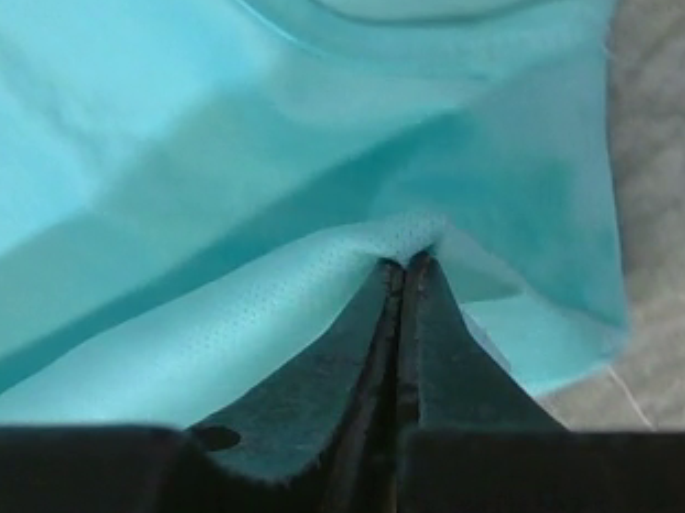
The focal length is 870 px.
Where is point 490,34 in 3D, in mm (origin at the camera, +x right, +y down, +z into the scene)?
(39, -58, 221)

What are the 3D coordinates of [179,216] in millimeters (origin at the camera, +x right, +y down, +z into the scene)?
(-48, -12, 265)

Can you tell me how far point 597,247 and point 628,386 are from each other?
0.054 meters

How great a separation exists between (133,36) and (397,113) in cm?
7.6

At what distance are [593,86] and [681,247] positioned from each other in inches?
2.24

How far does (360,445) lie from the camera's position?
7.5 cm

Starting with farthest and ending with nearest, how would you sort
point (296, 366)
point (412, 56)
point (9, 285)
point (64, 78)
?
point (9, 285) → point (64, 78) → point (412, 56) → point (296, 366)

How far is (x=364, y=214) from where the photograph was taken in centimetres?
25.4

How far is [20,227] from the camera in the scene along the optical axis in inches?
10.89

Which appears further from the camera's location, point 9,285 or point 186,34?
point 9,285

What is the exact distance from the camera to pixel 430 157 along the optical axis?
0.241 meters

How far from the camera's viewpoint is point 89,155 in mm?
261

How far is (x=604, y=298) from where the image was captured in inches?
9.73

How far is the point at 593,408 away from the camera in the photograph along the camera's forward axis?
274 mm

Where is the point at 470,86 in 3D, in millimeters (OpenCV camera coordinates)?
(35, -46, 230)

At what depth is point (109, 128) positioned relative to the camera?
0.256 metres

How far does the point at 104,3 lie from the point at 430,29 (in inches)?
3.52

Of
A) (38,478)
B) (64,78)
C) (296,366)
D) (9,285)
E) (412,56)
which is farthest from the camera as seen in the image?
(9,285)

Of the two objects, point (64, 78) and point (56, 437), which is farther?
point (64, 78)

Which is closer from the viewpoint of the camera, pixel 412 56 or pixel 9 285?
pixel 412 56

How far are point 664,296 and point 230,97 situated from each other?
5.48 inches

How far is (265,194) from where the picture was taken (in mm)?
257
